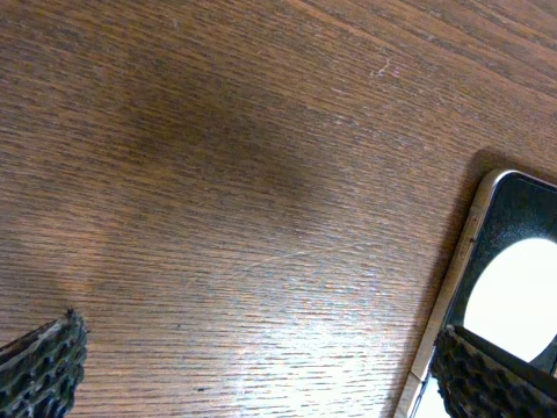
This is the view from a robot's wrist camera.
> What distance is the phone from the robot's fingertips? No need to be exact.
12 centimeters
